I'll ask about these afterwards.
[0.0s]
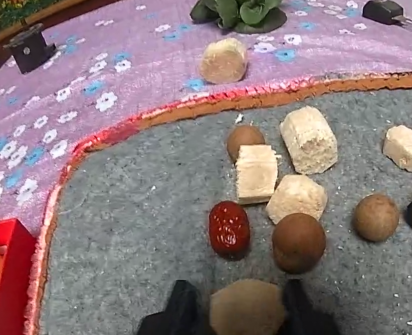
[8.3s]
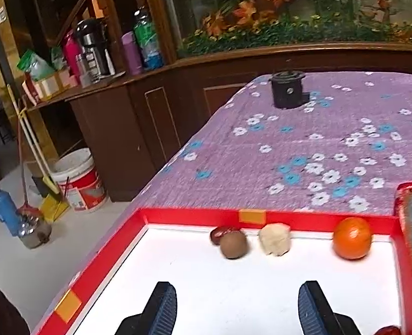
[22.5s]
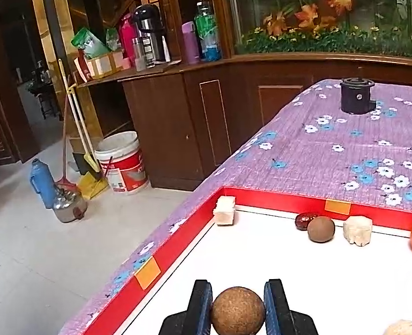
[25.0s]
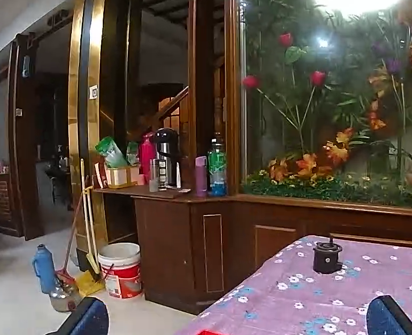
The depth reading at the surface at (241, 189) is one thousand seven hundred seventeen millimetres.
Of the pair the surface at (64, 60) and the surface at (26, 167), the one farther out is the surface at (64, 60).
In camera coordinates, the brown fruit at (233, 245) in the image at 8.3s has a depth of two hundred fifty-seven millimetres.
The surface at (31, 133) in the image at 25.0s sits three thousand three hundred ninety-nine millimetres from the camera.
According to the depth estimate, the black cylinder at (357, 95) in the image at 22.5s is five hundred fifteen millimetres from the camera.
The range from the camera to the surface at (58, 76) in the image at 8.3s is one thousand seven hundred forty-nine millimetres.
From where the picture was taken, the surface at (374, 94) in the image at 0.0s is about two hundred two millimetres away.
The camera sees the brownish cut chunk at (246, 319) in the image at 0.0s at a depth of ninety-eight millimetres.
